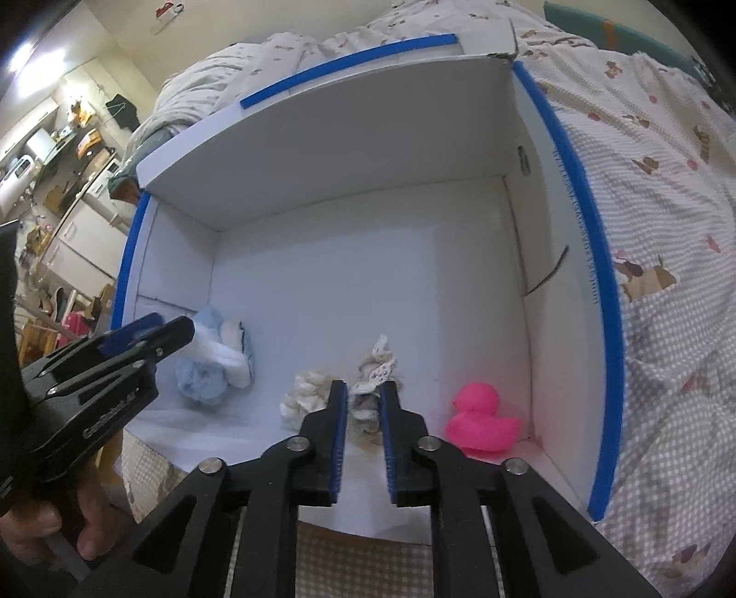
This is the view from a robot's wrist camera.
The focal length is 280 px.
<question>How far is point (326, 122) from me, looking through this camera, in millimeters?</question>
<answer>It's 160 mm away.</answer>
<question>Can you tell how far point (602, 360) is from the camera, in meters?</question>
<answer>About 0.072 m from the camera.</answer>
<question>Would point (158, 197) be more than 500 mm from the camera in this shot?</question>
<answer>No</answer>
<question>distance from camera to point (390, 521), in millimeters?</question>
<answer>That's 89 mm.</answer>
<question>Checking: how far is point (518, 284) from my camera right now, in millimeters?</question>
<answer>Depth: 186 mm.</answer>
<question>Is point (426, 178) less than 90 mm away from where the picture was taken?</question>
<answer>No</answer>
